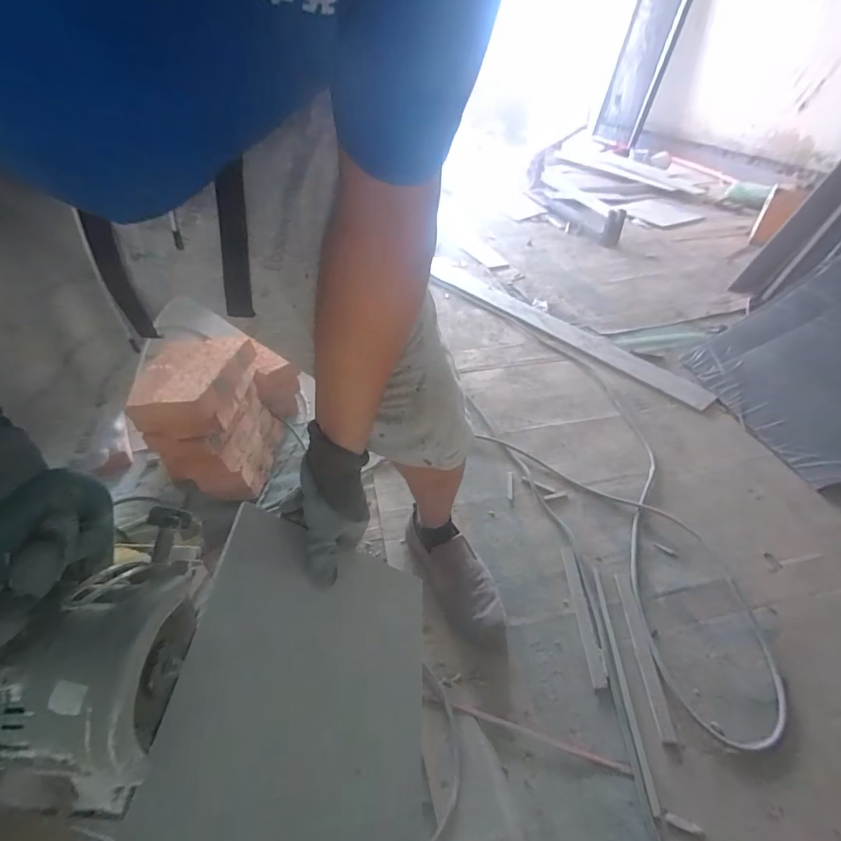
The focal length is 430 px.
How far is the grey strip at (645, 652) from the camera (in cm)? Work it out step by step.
Edges: (622, 574), (668, 745)
Physical size ~ 29.5 cm
Size in the image = sqrt((668 - 622)**2 + (745 - 574)**2) = 177 px
Distance from the camera = focal length * physical size / size in the image = 430 * 29.5 / 177 = 71.7 cm
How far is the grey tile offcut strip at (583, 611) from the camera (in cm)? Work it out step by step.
Edges: (565, 547), (602, 690)
Physical size ~ 26.3 cm
Size in the image = sqrt((602 - 565)**2 + (690 - 547)**2) = 148 px
Distance from the camera = focal length * physical size / size in the image = 430 * 26.3 / 148 = 76.4 cm
